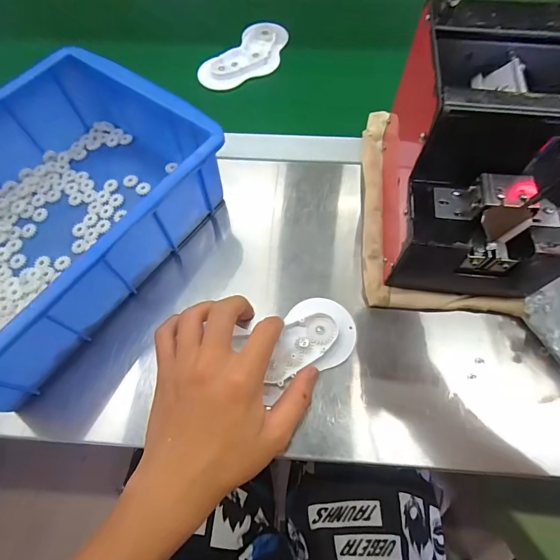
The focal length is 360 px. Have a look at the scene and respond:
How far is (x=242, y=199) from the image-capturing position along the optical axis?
535mm

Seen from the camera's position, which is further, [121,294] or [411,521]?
[411,521]

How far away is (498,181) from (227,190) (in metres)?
0.356

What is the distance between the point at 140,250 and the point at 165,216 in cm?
3.5

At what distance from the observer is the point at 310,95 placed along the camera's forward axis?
1.540 ft

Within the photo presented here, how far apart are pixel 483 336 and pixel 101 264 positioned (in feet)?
1.556

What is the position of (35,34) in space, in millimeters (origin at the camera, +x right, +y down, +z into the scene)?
(-484, -486, 714)

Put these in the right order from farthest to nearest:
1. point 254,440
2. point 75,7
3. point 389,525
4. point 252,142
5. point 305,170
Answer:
1. point 75,7
2. point 305,170
3. point 252,142
4. point 389,525
5. point 254,440

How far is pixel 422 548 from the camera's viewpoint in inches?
14.08

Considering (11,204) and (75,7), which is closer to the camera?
(11,204)

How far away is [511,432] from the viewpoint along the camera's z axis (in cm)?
45.3

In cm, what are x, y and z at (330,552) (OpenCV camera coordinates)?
(4.8, 25.9, 34.3)

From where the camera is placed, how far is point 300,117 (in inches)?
18.55

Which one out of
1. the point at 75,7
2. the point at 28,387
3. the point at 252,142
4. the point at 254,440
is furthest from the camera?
the point at 75,7

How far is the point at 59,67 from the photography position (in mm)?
352

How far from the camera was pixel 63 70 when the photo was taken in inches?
14.01

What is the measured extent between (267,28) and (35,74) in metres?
0.314

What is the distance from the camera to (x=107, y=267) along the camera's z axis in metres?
0.277

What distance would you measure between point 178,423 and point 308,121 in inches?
15.50

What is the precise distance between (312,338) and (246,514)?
9.20 inches

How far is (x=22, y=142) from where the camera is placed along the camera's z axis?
0.361m

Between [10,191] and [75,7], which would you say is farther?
[75,7]

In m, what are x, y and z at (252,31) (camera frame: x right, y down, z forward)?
(-0.038, -0.346, 0.502)
